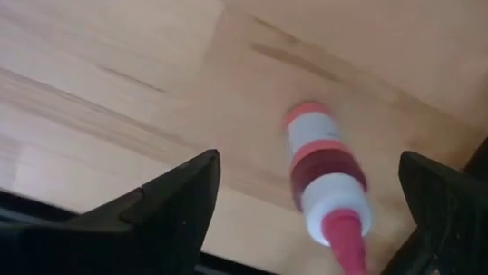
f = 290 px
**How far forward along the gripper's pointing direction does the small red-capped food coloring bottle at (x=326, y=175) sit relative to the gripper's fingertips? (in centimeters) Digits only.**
1

